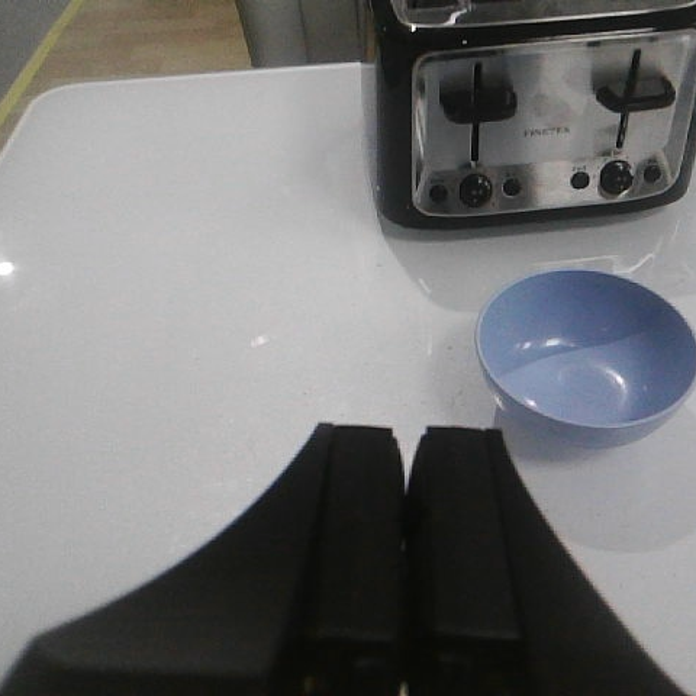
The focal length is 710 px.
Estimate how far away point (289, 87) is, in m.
0.82
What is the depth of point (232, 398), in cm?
48.9
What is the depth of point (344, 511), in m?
0.09
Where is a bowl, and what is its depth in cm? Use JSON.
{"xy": [587, 355], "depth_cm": 49.2}
